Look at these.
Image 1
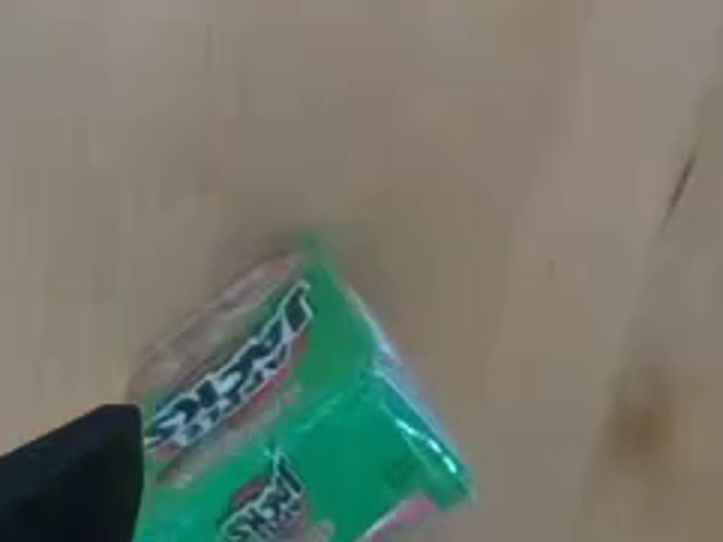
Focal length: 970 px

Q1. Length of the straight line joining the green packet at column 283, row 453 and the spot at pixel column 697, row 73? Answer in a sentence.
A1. The green packet at column 283, row 453 and the spot at pixel column 697, row 73 sit about 201 mm from each other.

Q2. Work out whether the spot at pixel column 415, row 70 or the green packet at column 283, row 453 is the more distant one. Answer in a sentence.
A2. When the spot at pixel column 415, row 70 and the green packet at column 283, row 453 are compared by camera distance, the farther is the spot at pixel column 415, row 70.

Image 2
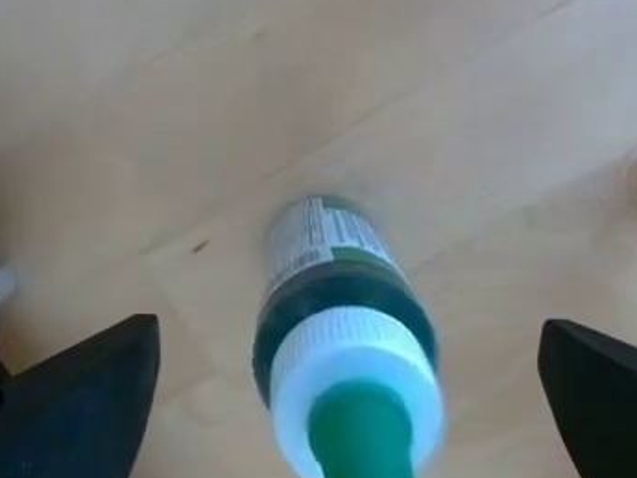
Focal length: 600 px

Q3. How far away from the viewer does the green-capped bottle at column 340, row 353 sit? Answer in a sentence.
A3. The distance between the lens and the green-capped bottle at column 340, row 353 is 89 mm.

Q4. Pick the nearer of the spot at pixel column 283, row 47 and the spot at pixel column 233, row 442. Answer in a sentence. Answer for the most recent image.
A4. Between the spot at pixel column 283, row 47 and the spot at pixel column 233, row 442, the one more in the foreground is the spot at pixel column 283, row 47.

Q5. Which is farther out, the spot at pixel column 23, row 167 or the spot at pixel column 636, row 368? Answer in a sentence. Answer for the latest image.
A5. Of the spot at pixel column 23, row 167 and the spot at pixel column 636, row 368, the camera is farther from the spot at pixel column 23, row 167.

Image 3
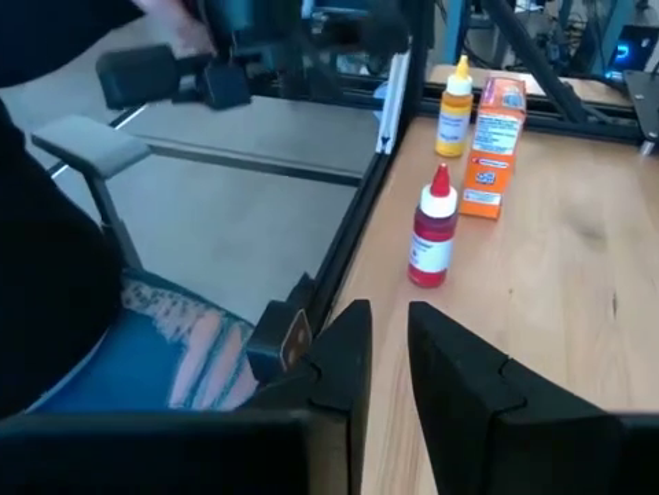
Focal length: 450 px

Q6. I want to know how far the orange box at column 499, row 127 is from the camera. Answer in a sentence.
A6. The distance between the lens and the orange box at column 499, row 127 is 388 mm.

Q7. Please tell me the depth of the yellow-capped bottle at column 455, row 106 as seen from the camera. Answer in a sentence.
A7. Along the camera's viewing axis, the yellow-capped bottle at column 455, row 106 is 508 mm out.

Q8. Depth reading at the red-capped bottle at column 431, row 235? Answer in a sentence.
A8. In camera coordinates, the red-capped bottle at column 431, row 235 has a depth of 358 mm.

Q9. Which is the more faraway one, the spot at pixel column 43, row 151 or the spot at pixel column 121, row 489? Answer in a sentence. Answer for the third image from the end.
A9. Seen from the camera, of the spot at pixel column 43, row 151 and the spot at pixel column 121, row 489 the further one is the spot at pixel column 43, row 151.

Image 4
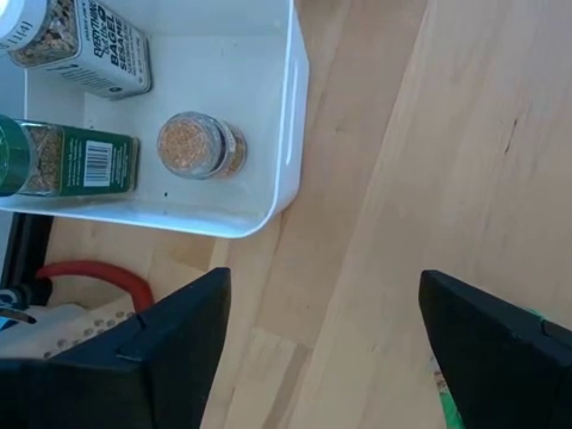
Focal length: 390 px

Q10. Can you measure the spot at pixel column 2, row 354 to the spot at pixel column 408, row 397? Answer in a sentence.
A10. Between the spot at pixel column 2, row 354 and the spot at pixel column 408, row 397, the distance is 251 mm.

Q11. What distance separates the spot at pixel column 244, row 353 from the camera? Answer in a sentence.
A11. The z-distance from the camera to the spot at pixel column 244, row 353 is 288 mm.

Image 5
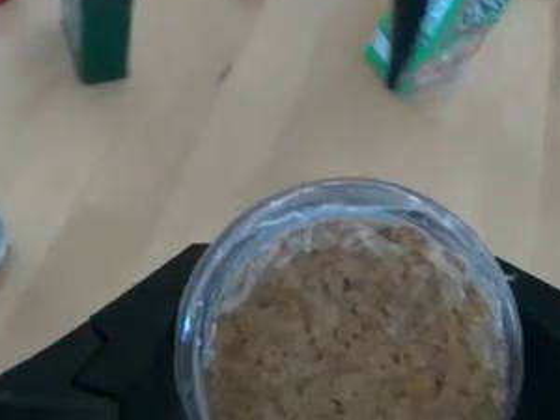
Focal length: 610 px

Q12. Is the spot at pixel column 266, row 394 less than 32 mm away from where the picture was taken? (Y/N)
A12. N

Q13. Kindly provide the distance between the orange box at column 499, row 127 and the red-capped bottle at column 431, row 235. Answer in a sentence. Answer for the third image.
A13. Measured in 3D, the distance from the orange box at column 499, row 127 to the red-capped bottle at column 431, row 235 is 123 mm.

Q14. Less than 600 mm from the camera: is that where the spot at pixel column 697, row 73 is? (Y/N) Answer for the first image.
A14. Y

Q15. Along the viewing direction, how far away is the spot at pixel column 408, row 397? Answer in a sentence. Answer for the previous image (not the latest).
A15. The spot at pixel column 408, row 397 is at a depth of 261 mm.

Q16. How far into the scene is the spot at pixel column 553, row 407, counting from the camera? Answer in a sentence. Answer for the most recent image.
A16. The camera depth at the spot at pixel column 553, row 407 is 74 mm.

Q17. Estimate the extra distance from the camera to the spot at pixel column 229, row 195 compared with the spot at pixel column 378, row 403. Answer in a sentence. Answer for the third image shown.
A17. The spot at pixel column 229, row 195 is farther from the camera than the spot at pixel column 378, row 403 by 1580 mm.

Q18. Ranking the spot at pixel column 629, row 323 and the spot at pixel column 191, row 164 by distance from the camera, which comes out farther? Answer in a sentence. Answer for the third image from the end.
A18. For the spot at pixel column 629, row 323 versus the spot at pixel column 191, row 164, the deeper object is the spot at pixel column 191, row 164.

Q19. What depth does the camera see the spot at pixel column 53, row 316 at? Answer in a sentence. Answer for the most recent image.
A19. In camera coordinates, the spot at pixel column 53, row 316 has a depth of 312 mm.

